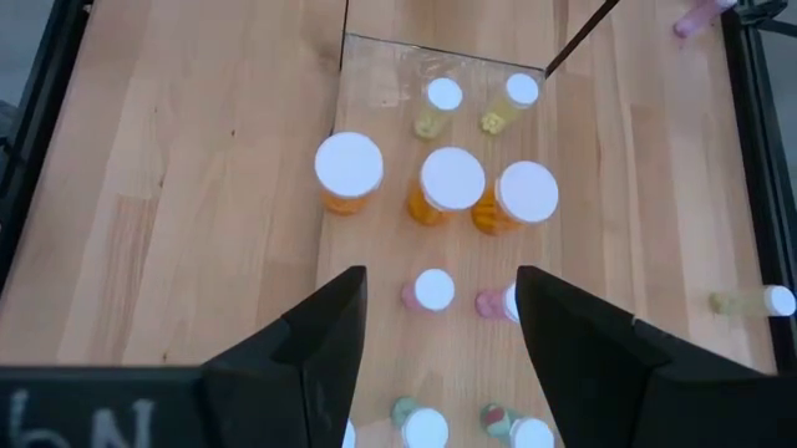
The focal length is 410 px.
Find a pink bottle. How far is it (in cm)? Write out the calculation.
Position in the image: (433, 290)
Edges: (427, 270), (427, 310)
Span in the image = 310 - 270 = 40 px
True span ≈ 2.5 cm
Distance = focal length * true span / span in the image = 410 * 2.5 / 40 = 25.6 cm
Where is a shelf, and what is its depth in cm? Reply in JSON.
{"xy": [372, 56], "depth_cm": 36.7}
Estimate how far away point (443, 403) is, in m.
0.304
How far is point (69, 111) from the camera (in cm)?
35.0
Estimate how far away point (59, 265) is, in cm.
31.9
